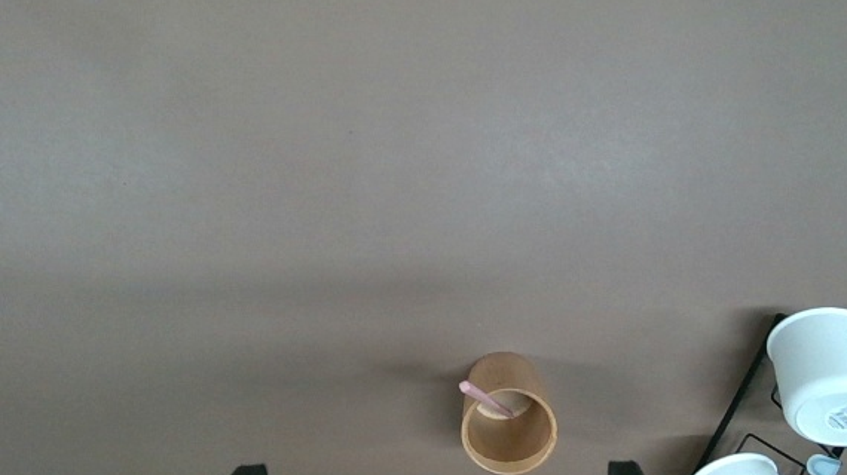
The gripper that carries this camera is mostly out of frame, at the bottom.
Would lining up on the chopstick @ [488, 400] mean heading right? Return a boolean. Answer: True
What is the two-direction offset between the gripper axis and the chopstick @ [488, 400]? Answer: Right 2.1 centimetres, down 9.2 centimetres.
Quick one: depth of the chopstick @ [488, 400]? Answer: 47.8 centimetres.
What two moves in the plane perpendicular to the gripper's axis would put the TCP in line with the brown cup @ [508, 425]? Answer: Right 4.5 centimetres, down 15.8 centimetres.
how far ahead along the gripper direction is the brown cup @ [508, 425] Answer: 41.0 centimetres.
